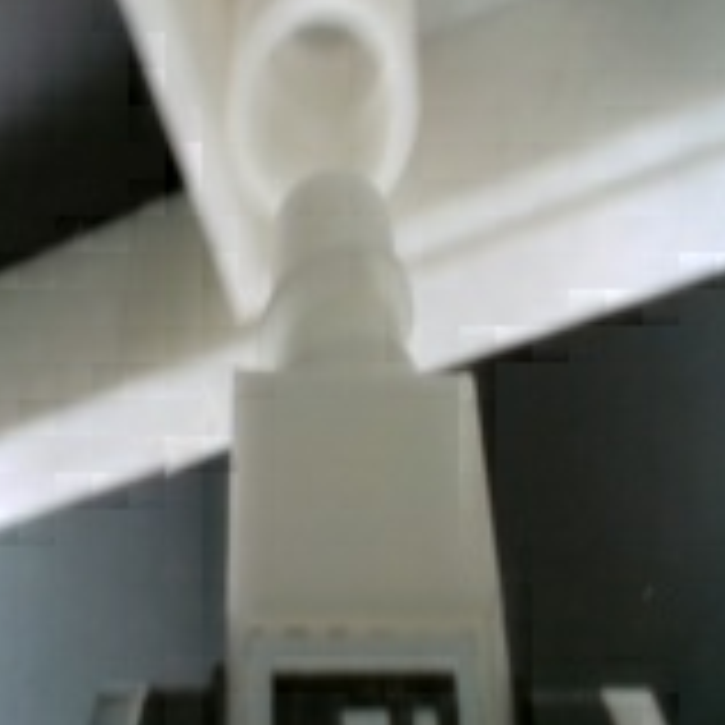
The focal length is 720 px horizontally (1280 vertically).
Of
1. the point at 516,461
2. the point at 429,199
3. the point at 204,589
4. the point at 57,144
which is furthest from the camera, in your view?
the point at 204,589

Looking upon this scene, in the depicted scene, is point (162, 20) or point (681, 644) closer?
point (162, 20)

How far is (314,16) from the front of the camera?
4.72 inches

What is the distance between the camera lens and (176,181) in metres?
0.174

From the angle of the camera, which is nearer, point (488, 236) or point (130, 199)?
point (488, 236)

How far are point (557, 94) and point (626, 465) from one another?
0.128 meters

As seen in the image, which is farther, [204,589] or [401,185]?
[204,589]

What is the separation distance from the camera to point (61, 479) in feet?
0.579

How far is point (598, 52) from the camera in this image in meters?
0.143

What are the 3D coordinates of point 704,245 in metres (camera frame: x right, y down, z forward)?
(0.068, -0.013, 0.150)

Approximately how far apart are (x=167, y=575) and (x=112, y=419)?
0.113 m

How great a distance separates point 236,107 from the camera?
123 mm

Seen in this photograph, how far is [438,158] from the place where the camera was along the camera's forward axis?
0.145 metres

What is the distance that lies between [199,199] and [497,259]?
0.198ft

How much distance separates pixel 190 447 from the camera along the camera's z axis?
0.566 feet

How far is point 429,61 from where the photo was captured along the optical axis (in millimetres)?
154

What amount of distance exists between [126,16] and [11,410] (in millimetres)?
62

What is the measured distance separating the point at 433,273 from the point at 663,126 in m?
0.045

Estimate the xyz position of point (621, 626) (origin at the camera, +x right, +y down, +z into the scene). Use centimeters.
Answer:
(10.8, 6.2, 31.2)

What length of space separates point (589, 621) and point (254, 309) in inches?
8.22

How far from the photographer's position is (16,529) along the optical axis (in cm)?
25.0

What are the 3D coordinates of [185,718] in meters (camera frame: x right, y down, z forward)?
(-0.019, 0.022, 0.078)

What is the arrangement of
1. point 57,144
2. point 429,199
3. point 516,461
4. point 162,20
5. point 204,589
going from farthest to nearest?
point 204,589 > point 516,461 > point 57,144 > point 429,199 > point 162,20
